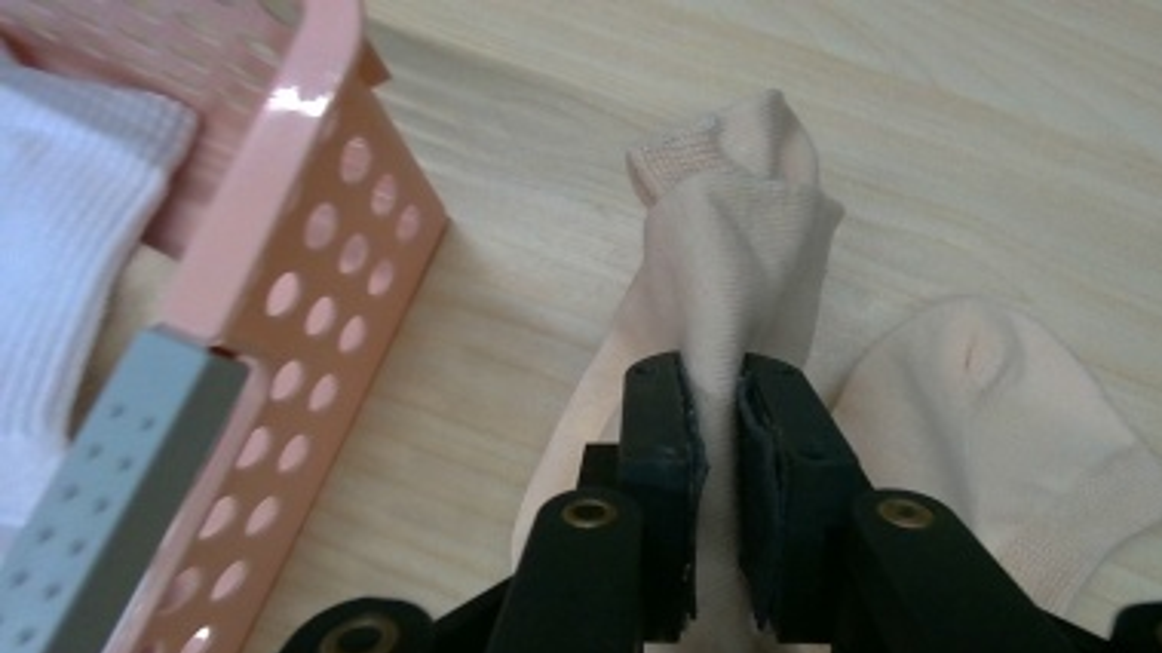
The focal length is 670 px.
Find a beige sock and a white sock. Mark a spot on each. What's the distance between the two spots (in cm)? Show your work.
Beige sock: at (982, 424), depth ~ 16.8 cm
White sock: at (743, 219), depth ~ 11.0 cm
Gap across the image ~ 7.9 cm
Depth gap = 16.8 - 11.0 = 5.8 cm
Total distance = sqrt(gap across the image**2 + depth gap**2) = sqrt(7.9**2 + 5.8**2) = 9.8 cm
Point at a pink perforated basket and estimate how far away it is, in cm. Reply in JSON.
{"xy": [323, 197], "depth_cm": 12.5}
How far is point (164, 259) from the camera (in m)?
0.17
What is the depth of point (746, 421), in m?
0.09
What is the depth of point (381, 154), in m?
0.14
